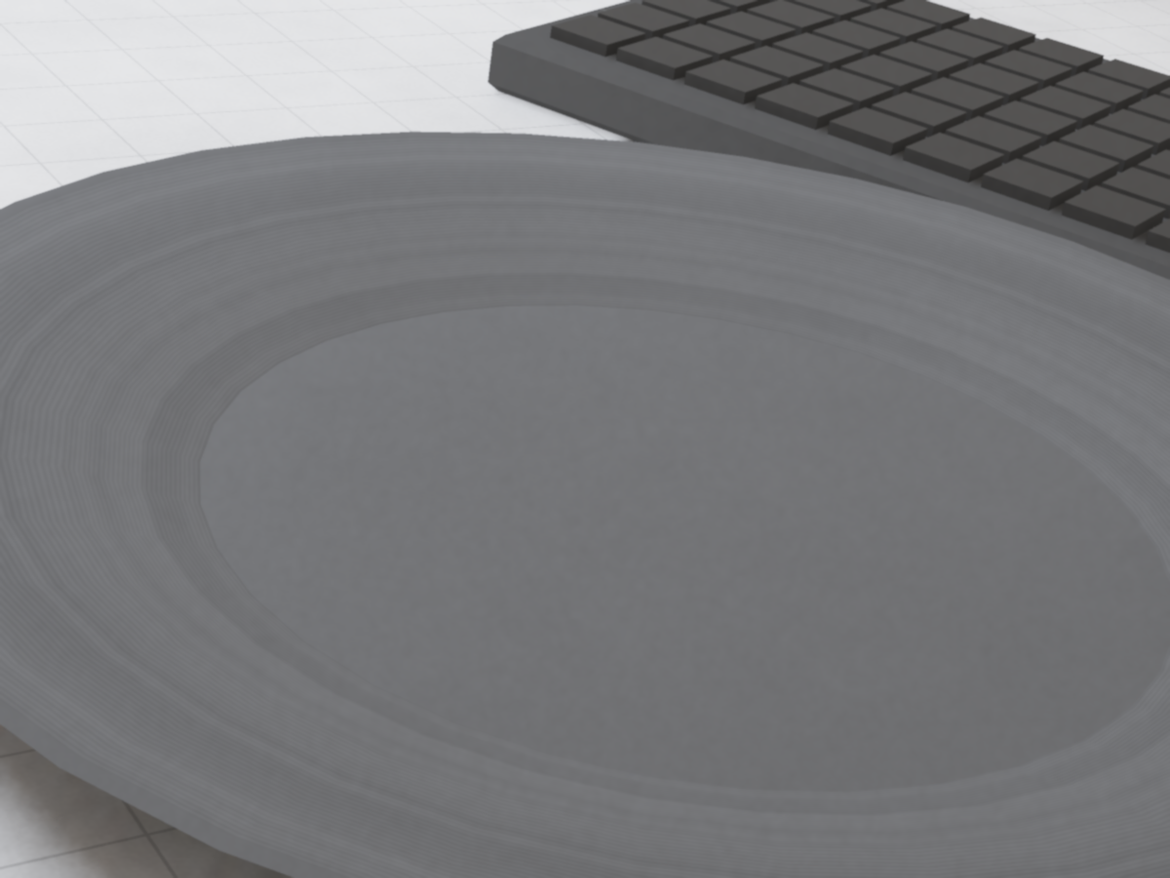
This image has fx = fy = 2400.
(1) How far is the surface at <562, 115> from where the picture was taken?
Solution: The depth at the surface at <562, 115> is 0.557 m.
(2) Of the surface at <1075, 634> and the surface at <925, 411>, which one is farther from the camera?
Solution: As for the surface at <925, 411> and the surface at <1075, 634>, the farther away is the surface at <925, 411>.
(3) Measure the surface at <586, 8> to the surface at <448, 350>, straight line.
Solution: Going straight from the surface at <586, 8> to the surface at <448, 350> covers 0.238 m.
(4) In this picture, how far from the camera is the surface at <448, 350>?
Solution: From where the picture was taken, the surface at <448, 350> is about 0.422 m away.
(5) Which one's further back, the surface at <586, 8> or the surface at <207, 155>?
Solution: Of the surface at <586, 8> and the surface at <207, 155>, the more remote from the camera is the surface at <586, 8>.
